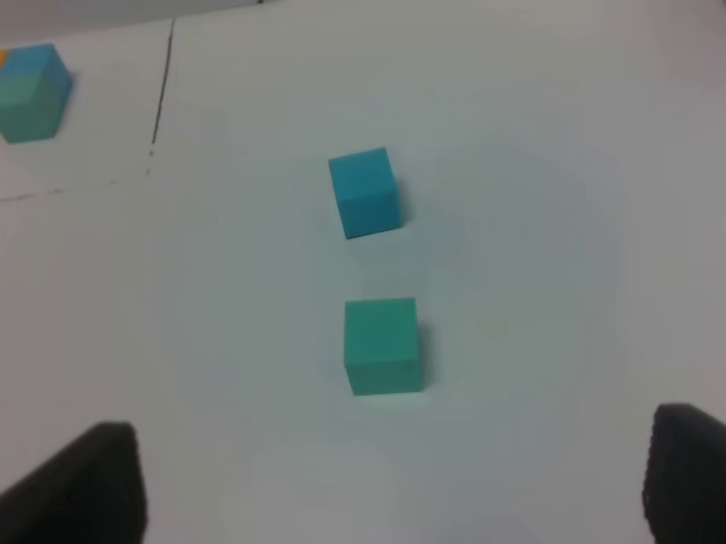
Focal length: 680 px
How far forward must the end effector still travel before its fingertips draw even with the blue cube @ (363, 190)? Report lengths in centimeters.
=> 33.0
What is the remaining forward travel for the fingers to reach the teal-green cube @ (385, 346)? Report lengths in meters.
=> 0.231
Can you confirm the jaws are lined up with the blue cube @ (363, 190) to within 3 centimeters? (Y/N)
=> N.
